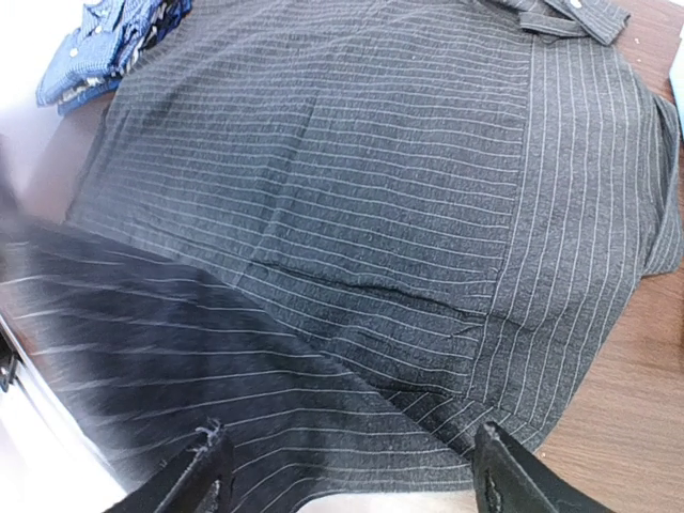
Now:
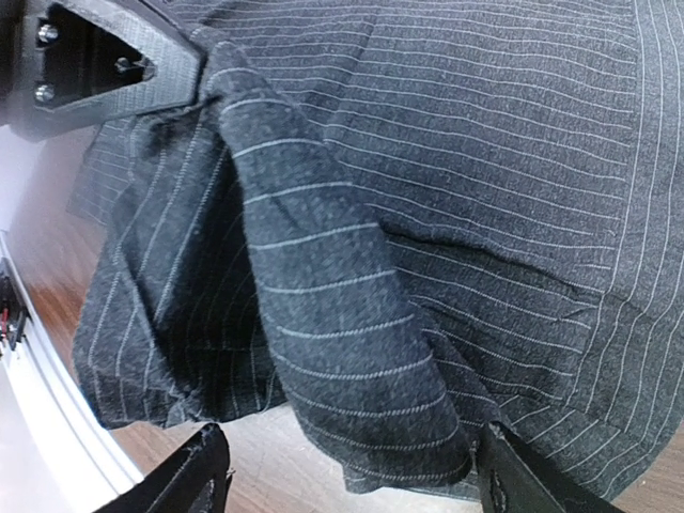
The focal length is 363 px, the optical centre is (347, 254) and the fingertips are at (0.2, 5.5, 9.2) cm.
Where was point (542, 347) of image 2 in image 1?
[440, 356]
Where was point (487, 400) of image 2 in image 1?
[406, 397]
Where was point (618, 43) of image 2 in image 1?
[509, 114]
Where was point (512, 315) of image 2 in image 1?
[417, 335]
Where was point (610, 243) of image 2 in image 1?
[493, 277]
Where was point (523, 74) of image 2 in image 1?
[430, 147]
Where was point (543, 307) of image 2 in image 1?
[440, 327]
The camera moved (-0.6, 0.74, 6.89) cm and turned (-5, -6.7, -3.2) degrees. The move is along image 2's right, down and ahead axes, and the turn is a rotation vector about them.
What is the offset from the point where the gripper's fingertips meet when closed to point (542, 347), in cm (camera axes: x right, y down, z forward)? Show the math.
Match in image 1: (440, 356)
Lens distortion: too large to triangulate
Depth ≈ 14.0 cm
Right of the camera ≈ 8.6 cm
Down from the camera ≈ 4.1 cm
From the fingertips = (right, down, depth) - fingertips = (8.6, 4.1, 14.0) - (0.2, 5.5, 9.2) = (8.4, -1.4, 4.8) cm
Is that point where the fingertips would close? no
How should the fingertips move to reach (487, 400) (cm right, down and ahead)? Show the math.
Match in image 1: (406, 397)
Lens distortion: too large to triangulate
Depth ≈ 14.0 cm
Right of the camera ≈ 6.1 cm
Down from the camera ≈ 6.3 cm
From the fingertips = (right, down, depth) - fingertips = (6.1, 6.3, 14.0) - (0.2, 5.5, 9.2) = (5.9, 0.8, 4.8) cm
Is that point where the fingertips would close? no
